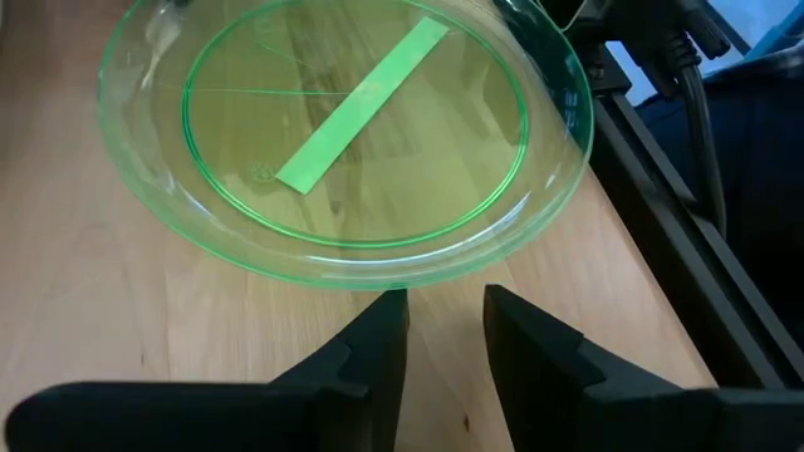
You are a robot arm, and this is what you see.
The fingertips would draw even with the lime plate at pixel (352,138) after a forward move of 1.6 in.
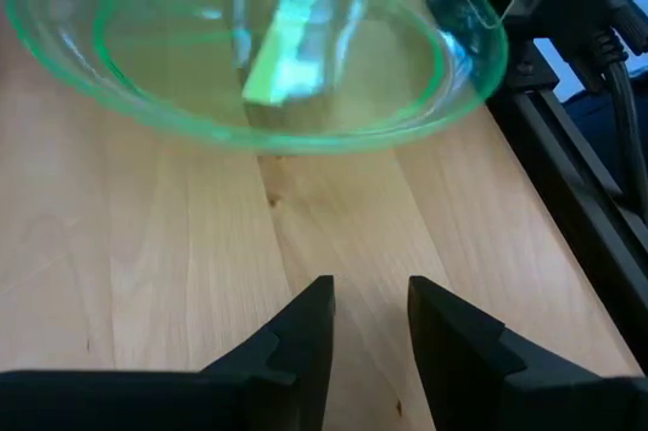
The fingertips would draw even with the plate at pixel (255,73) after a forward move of 2.2 in.
